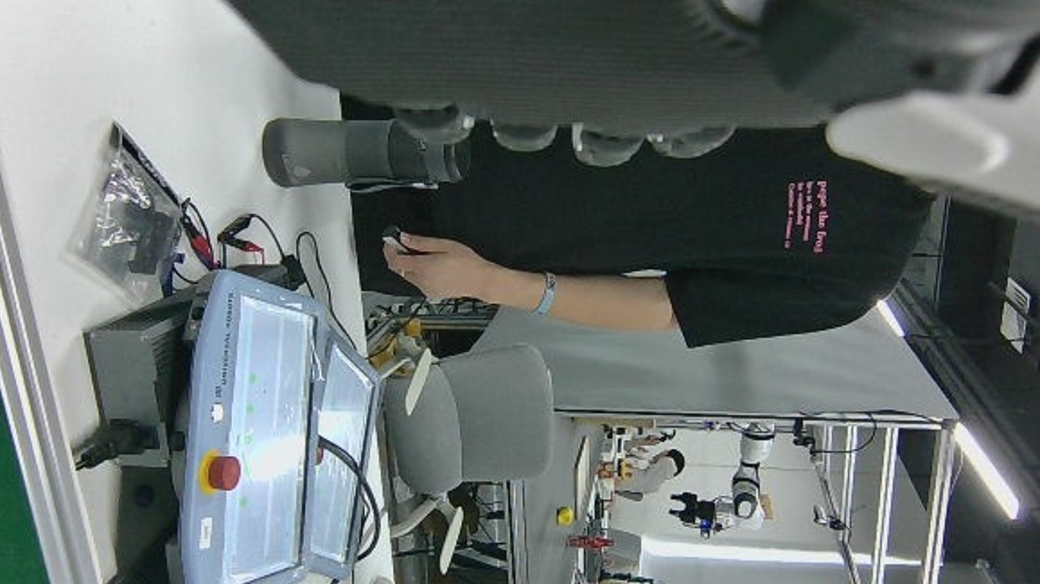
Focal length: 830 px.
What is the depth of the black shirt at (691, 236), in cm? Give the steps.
Actual size ≈ 61.0 cm
Opposite edges: (451, 238), (917, 236)
Apparent size = sqrt((917 - 451)^2 + (238 - 236)^2) = 466 px
Depth = focal length * actual size / apparent size = 830 * 61.0 / 466 = 108.6 cm
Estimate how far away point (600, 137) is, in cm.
16.9
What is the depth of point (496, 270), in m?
1.12
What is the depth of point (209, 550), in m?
0.70
